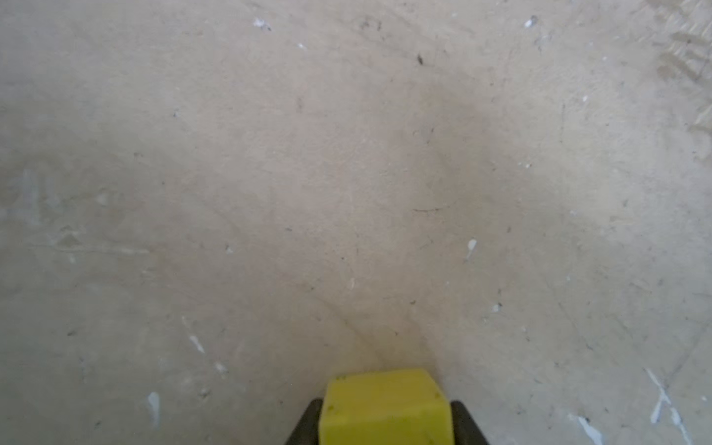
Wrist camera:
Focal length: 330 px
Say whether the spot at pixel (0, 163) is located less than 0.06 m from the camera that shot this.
No
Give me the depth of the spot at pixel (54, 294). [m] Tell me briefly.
Roughly 0.102 m.
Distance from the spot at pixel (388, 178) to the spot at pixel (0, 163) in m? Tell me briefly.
About 0.113 m, straight-line.
